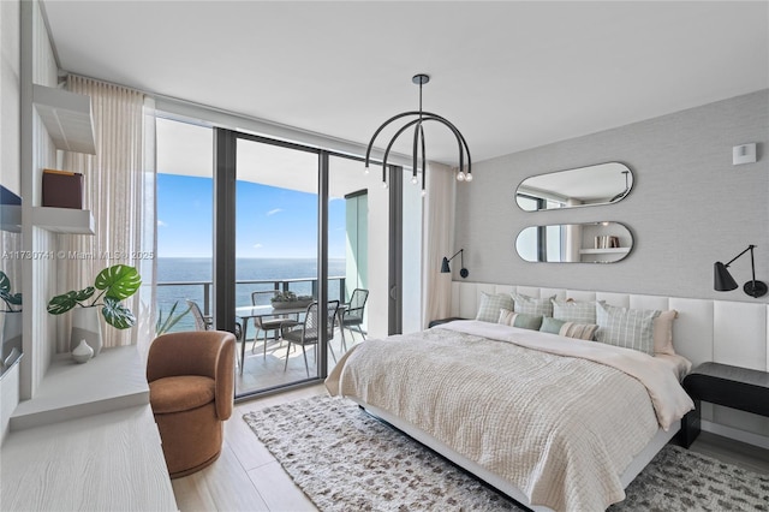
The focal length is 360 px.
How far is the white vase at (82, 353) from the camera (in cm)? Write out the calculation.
Endpoints: (73, 361), (90, 346)
Physical span ~ 13.4 cm
Apparent span = sqrt((90 - 73)**2 + (361 - 346)**2) = 23 px
Depth = focal length * physical span / apparent span = 360 * 13.4 / 23 = 209.7 cm
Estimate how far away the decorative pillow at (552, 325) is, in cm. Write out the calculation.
Endpoints: (542, 318), (565, 323)
Physical span ~ 22.2 cm
Apparent span = sqrt((565 - 542)**2 + (323 - 318)**2) = 24 px
Depth = focal length * physical span / apparent span = 360 * 22.2 / 24 = 333.0 cm
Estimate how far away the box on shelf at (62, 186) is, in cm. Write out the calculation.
Endpoints: (41, 189), (83, 189)
Physical span ~ 21.2 cm
Apparent span = 83 - 41 = 42 px
Depth = focal length * physical span / apparent span = 360 * 21.2 / 42 = 181.7 cm
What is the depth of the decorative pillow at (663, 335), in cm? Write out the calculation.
Endpoints: (666, 310), (663, 355)
Physical span ~ 37.0 cm
Apparent span = sqrt((666 - 663)**2 + (355 - 310)**2) = 45 px
Depth = focal length * physical span / apparent span = 360 * 37.0 / 45 = 296.0 cm
